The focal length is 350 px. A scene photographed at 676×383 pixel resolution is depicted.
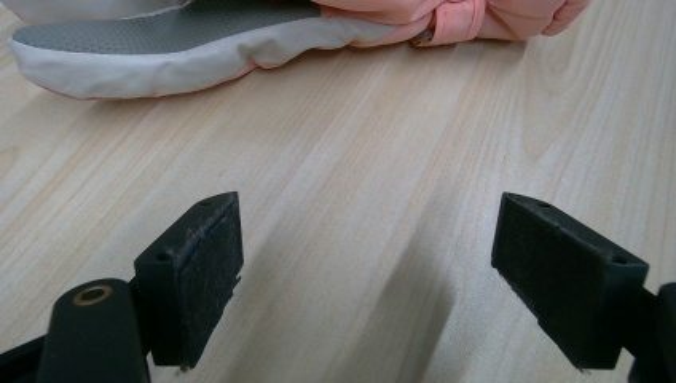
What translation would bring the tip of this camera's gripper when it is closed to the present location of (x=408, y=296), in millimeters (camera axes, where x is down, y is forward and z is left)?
(27, 1, -14)

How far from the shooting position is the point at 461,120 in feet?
0.475

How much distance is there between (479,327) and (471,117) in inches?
3.29

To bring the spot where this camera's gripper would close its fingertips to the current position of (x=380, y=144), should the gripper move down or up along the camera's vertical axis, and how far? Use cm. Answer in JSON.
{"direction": "up", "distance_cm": 2.6}

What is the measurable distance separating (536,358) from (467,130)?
0.086 meters

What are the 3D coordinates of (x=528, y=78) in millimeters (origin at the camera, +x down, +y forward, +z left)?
(-52, 158, -87)

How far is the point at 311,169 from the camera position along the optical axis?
5.10 inches

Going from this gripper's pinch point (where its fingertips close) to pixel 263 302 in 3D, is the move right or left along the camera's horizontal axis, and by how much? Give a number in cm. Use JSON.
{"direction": "left", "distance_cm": 3.3}

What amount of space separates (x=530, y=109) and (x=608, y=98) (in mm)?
42

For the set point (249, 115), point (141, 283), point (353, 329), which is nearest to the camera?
point (141, 283)

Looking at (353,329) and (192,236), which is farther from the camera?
(353,329)

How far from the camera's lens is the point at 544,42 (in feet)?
0.553

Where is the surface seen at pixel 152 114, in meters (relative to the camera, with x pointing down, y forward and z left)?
(-0.030, 0.132, 0.071)

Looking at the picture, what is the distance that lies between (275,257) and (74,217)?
68mm

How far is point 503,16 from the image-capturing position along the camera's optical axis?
137 millimetres

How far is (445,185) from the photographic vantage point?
132 millimetres

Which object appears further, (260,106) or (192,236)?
(260,106)

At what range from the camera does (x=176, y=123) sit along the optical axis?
0.432ft

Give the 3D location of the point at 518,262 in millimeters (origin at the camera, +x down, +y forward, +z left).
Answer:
(17, 84, -44)

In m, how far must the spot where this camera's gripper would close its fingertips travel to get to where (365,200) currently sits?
0.014

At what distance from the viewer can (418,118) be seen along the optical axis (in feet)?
0.470

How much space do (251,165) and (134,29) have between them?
0.191ft

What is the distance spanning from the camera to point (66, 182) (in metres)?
0.119

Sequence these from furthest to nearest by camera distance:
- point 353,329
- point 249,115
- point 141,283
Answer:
point 249,115, point 353,329, point 141,283

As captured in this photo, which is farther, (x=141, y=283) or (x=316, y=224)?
(x=316, y=224)

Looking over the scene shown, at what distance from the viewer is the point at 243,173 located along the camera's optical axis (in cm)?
12.6

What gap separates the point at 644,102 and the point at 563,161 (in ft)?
0.197
